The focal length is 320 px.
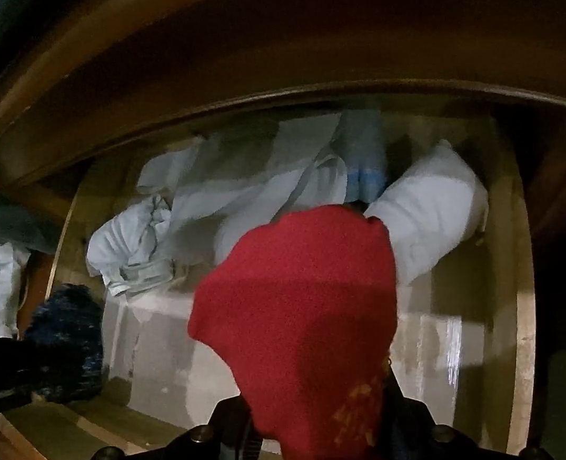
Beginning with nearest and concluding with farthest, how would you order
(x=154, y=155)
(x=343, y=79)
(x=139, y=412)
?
(x=343, y=79) → (x=139, y=412) → (x=154, y=155)

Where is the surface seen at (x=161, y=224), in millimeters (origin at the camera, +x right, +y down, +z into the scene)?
(-106, -8, 273)

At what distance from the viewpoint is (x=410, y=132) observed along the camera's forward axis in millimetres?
253

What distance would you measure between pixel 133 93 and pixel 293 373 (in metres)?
0.123

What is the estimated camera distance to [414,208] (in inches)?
6.48

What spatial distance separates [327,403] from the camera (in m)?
0.078

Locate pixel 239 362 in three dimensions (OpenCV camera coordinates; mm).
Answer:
(-13, 37, 87)

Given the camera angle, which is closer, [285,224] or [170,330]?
[285,224]

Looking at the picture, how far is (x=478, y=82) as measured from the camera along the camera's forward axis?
90mm

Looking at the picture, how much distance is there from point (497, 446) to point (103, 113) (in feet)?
0.800

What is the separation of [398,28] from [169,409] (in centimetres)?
28.3

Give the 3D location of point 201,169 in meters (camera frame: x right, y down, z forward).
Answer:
(-0.073, -0.056, 0.282)

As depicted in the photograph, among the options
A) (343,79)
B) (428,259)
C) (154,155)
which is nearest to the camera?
(343,79)

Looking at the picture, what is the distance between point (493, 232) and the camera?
170mm

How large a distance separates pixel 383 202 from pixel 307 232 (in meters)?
0.092

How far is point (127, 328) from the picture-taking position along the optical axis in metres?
0.274

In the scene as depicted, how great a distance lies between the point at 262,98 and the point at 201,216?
0.139 metres

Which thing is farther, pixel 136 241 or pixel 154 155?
pixel 154 155

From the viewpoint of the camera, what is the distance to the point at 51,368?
17.6 centimetres

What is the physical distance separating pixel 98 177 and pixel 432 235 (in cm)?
31.2

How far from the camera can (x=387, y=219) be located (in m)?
0.167

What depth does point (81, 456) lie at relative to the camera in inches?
5.37

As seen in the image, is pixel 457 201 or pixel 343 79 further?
pixel 457 201
